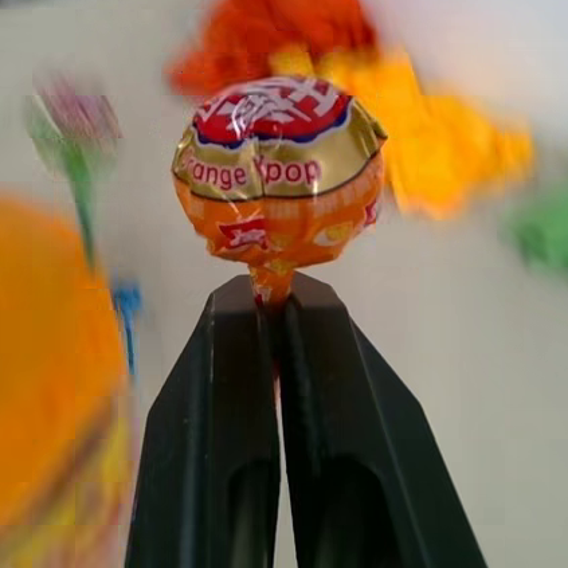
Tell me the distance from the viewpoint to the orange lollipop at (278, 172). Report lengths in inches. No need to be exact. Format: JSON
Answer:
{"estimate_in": 3}
